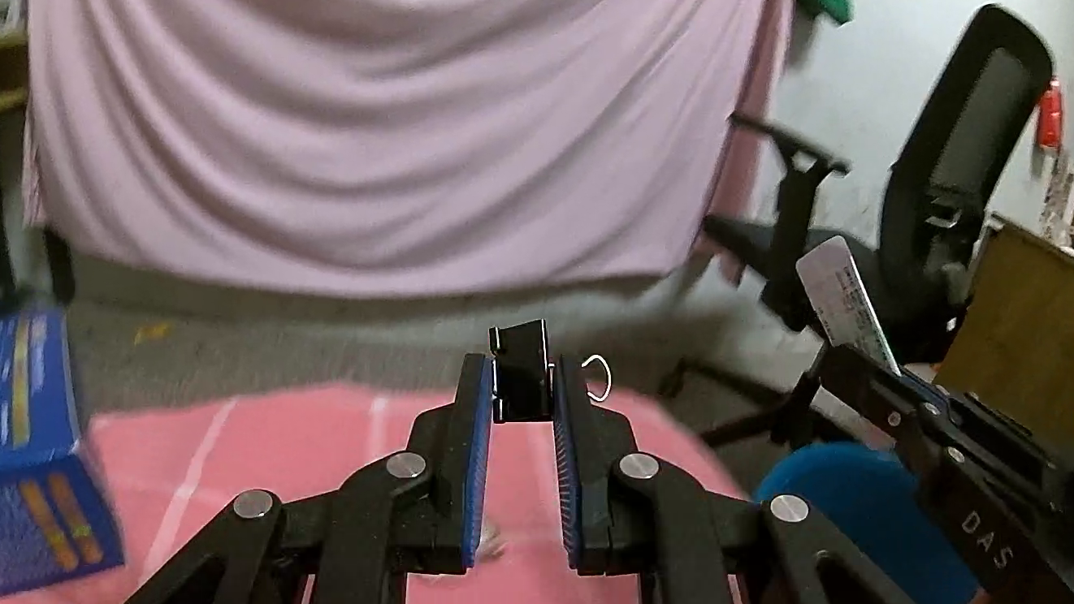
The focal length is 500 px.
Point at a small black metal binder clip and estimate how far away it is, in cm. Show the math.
Position in the image: (522, 365)
Edge pixels: (518, 325), (525, 422)
Size in pixels = √((525 - 518)² + (422 - 325)²) = 97 px
Real size ≈ 2.4 cm
Depth = focal length × real size / size in pixels = 500 × 2.4 / 97 = 12.4 cm
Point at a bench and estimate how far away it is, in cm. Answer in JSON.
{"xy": [319, 450], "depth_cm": 25.3}
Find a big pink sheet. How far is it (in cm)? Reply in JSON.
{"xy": [384, 45], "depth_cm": 85.4}
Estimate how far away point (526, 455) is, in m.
0.29
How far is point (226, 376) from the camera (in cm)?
90.7
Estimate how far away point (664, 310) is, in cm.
124.8
